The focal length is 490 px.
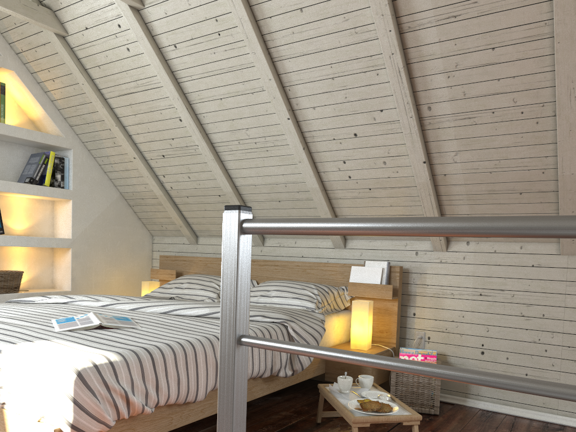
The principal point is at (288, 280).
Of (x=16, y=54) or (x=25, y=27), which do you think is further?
(x=16, y=54)

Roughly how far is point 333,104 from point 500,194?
0.87 metres

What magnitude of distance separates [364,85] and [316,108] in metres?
0.28

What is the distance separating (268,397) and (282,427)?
1.47 feet

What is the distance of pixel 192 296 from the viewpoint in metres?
3.05

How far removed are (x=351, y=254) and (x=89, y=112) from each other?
1830 millimetres

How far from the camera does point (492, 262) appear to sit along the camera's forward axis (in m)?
2.50

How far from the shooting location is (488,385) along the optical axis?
1.79 ft

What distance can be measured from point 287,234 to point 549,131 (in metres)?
1.72

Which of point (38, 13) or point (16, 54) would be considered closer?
point (38, 13)

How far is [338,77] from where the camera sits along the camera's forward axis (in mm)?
2163

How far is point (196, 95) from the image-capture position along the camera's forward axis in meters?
2.58

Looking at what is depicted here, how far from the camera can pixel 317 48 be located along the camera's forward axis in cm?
210

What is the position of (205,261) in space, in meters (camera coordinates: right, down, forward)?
(-0.58, -0.13, 3.43)

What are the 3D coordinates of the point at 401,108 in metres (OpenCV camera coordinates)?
(0.48, -0.73, 2.10)

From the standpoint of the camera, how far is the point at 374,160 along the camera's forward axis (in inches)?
95.2

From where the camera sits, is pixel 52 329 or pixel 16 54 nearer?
pixel 52 329

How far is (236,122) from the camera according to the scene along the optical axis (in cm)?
261

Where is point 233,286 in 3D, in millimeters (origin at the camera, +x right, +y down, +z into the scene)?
(-81, 8, 728)

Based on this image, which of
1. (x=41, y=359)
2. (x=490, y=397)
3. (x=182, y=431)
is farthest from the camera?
(x=490, y=397)

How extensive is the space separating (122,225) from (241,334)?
315cm

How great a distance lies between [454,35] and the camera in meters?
1.83

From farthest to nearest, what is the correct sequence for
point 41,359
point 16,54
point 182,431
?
point 16,54
point 182,431
point 41,359
